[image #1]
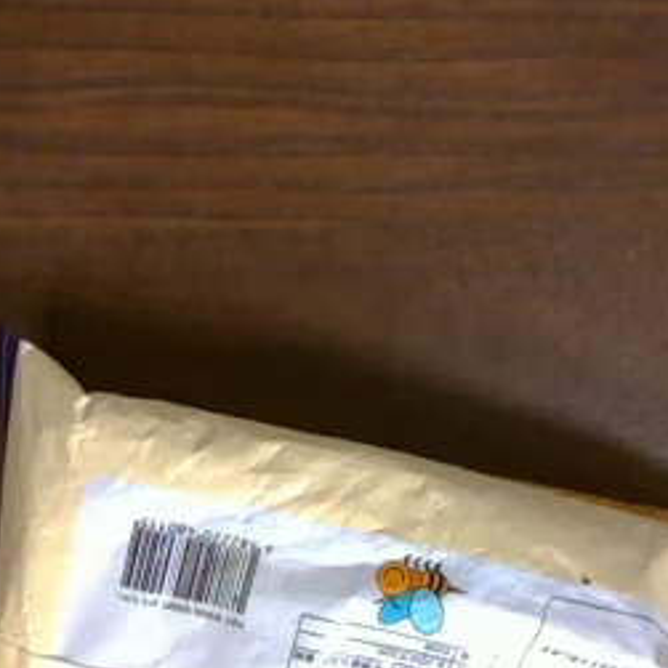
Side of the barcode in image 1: left.
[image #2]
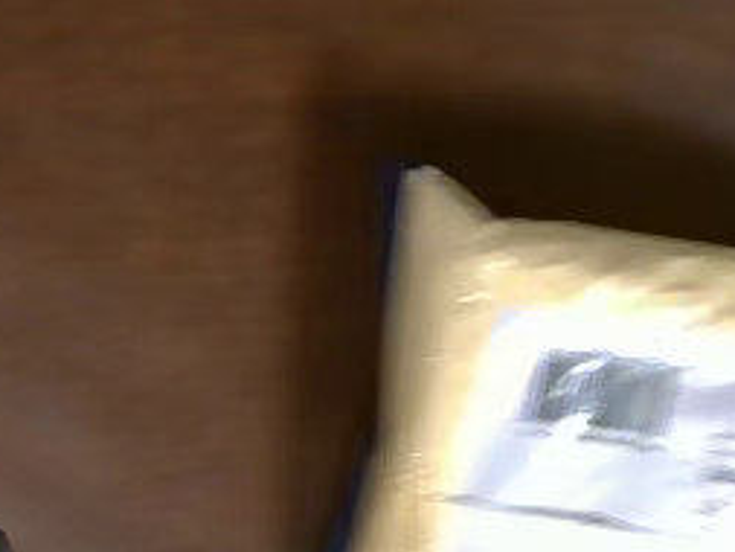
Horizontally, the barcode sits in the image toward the right.
